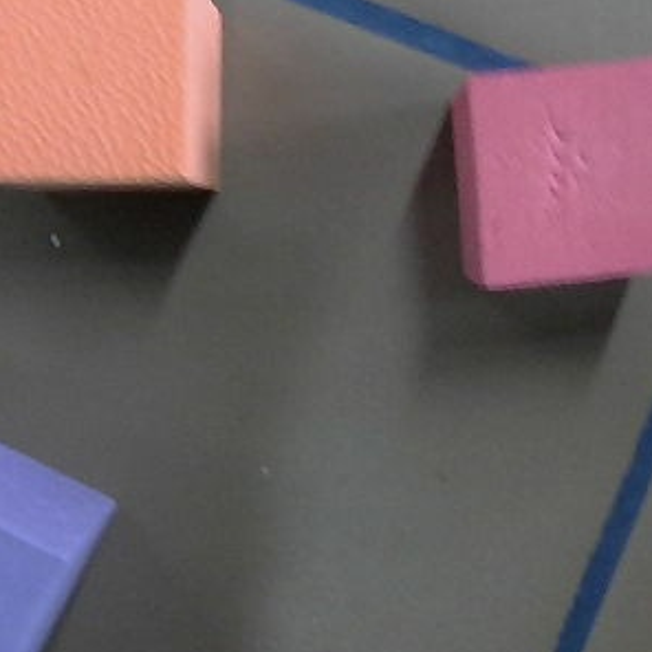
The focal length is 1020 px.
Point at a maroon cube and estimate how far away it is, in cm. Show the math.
Pixel: (571, 172)
Edge pixels: (564, 66), (581, 282)
Size in pixels = √((581 - 564)² + (282 - 66)²) = 217 px
Actual size ≈ 6.1 cm
Distance from the camera = focal length × actual size / size in pixels = 1020 × 6.1 / 217 = 28.7 cm
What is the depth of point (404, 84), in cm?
34.4
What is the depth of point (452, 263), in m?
0.345
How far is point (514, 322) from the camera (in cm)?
34.6
